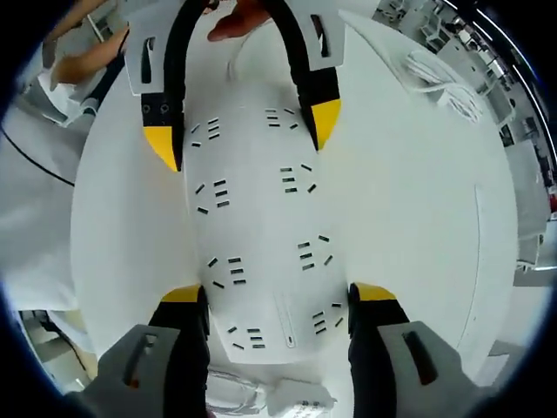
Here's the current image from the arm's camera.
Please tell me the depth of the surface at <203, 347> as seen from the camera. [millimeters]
Approximately 65 millimeters.
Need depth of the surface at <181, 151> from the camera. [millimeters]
About 109 millimeters.
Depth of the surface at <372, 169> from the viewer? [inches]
The depth is 5.6 inches.
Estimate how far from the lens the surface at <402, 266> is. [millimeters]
Roughly 133 millimeters from the viewpoint.
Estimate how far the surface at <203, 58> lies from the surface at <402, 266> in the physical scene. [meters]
Just about 0.305 meters.
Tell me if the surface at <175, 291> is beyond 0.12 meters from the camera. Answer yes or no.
no
